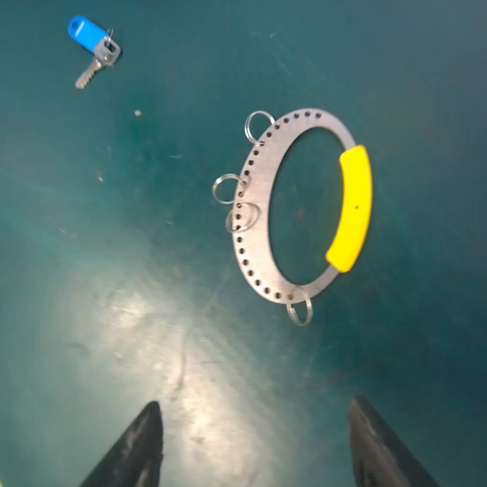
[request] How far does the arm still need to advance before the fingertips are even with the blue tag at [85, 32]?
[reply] approximately 29 centimetres
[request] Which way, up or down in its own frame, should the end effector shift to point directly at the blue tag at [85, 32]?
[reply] up
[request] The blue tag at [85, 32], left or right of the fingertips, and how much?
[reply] 16 centimetres to the left
